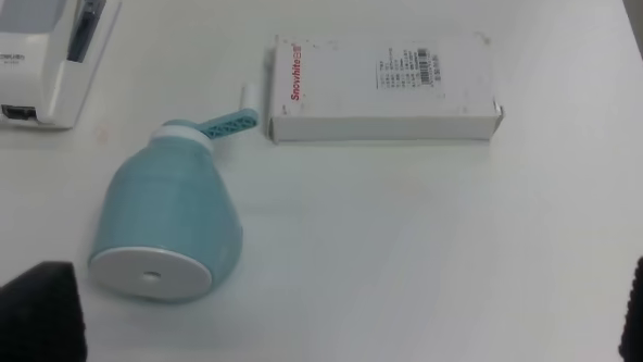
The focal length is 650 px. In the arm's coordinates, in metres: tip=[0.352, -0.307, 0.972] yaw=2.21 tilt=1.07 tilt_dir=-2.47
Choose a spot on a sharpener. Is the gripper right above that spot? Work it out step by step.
Sharpener: pixel (168, 221)
Where the gripper would land: below the picture
Offset right in the picture ≈ -0.099 m
Offset up in the picture ≈ 0.118 m
Picture right, in the arm's axes = (cos(yaw), sin(yaw)) = (cos(2.21), sin(2.21)) = (-0.597, 0.803)
Picture up, in the arm's axes = (-sin(yaw), cos(yaw)) = (-0.803, -0.597)
Move = offset right × picture right + offset up × picture up = -0.099 × (-0.597, 0.803) + 0.118 × (-0.803, -0.597) = (-0.036, -0.150) m
Target = tip + move = (0.352, -0.307) + (-0.036, -0.150) = (0.316, -0.457) m
Length of the move = √((-0.036)² + (-0.150)²) = 0.154 m
Lined up (within 0.02 m)? 0.154 ≥ 0.02, so no
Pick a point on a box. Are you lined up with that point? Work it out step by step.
Box: pixel (386, 86)
Where the gripper would land: below the picture
Offset right in the picture ≈ 0.011 m
Offset up in the picture ≈ 0.257 m
Picture right, in the arm's axes = (cos(yaw), sin(yaw)) = (cos(2.21), sin(2.21)) = (-0.597, 0.803)
Picture up, in the arm's axes = (-sin(yaw), cos(yaw)) = (-0.803, -0.597)
Move = offset right × picture right + offset up × picture up = 0.011 × (-0.597, 0.803) + 0.257 × (-0.803, -0.597) = (-0.213, -0.145) m
Target = tip + move = (0.352, -0.307) + (-0.213, -0.145) = (0.139, -0.452) m
Length of the move = √((-0.213)² + (-0.145)²) = 0.258 m
Lined up (within 0.02 m)? 0.258 ≥ 0.02, so no
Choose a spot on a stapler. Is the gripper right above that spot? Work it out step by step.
Stapler: pixel (43, 9)
Where the gripper would land: below the picture
Offset right in the picture ≈ -0.203 m
Offset up in the picture ≈ 0.277 m
Picture right, in the arm's axes = (cos(yaw), sin(yaw)) = (cos(2.21), sin(2.21)) = (-0.597, 0.803)
Picture up, in the arm's axes = (-sin(yaw), cos(yaw)) = (-0.803, -0.597)
Move = offset right × picture right + offset up × picture up = -0.203 × (-0.597, 0.803) + 0.277 × (-0.803, -0.597) = (-0.101, -0.328) m
Target = tip + move = (0.352, -0.307) + (-0.101, -0.328) = (0.251, -0.635) m
Length of the move = √((-0.101)² + (-0.328)²) = 0.343 m
Lined up (within 0.02 m)? 0.343 ≥ 0.02, so no
